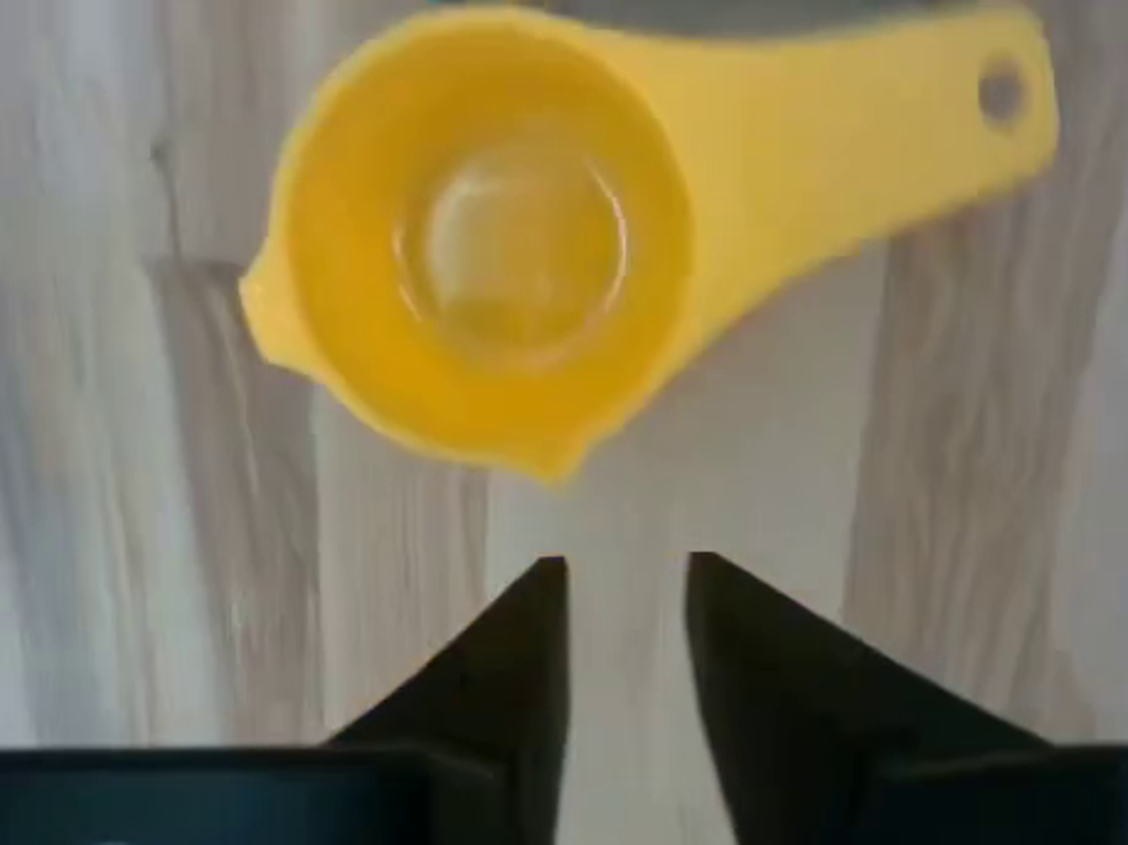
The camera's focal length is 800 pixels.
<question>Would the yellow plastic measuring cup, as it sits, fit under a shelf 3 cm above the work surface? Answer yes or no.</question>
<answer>No.</answer>
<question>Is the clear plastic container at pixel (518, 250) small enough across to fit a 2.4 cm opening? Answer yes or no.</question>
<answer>No.</answer>
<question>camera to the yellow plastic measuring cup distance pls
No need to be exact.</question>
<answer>About 18 cm.</answer>
